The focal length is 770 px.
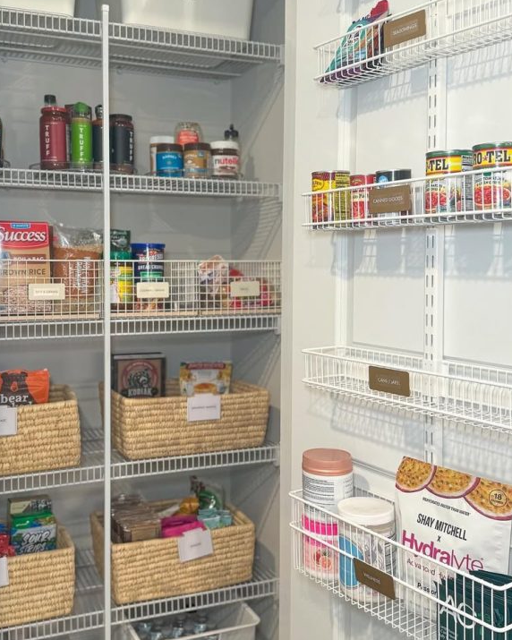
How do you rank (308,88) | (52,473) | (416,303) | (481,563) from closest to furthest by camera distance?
(481,563) < (416,303) < (308,88) < (52,473)

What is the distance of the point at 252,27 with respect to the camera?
8.76 feet

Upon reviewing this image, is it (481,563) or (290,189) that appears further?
(290,189)

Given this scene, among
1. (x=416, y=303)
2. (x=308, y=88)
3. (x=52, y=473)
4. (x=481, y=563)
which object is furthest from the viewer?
(x=52, y=473)

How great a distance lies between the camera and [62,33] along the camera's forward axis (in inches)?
83.4

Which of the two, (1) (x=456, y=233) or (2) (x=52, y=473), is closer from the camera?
(1) (x=456, y=233)

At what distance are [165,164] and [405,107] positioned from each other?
38.8 inches

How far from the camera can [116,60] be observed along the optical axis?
2494 mm

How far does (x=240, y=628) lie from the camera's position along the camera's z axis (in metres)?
2.30

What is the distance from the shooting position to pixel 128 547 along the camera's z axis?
221 centimetres

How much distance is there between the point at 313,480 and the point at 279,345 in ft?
3.12

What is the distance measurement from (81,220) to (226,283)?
57 cm

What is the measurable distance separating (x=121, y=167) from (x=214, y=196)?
43cm

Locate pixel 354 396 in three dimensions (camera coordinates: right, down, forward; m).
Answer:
(0.21, 0.16, 1.64)

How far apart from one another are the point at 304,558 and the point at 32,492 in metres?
1.24

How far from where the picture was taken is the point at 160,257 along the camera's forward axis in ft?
7.42

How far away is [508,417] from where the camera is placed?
1262 mm

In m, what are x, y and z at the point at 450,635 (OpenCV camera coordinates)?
(0.31, 0.51, 1.25)

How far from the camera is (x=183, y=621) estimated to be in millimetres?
2423

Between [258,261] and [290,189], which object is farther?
[258,261]

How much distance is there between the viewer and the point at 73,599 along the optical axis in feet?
7.47

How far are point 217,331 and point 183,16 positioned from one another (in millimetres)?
930

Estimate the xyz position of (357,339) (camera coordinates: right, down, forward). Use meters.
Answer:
(0.22, 0.04, 1.69)
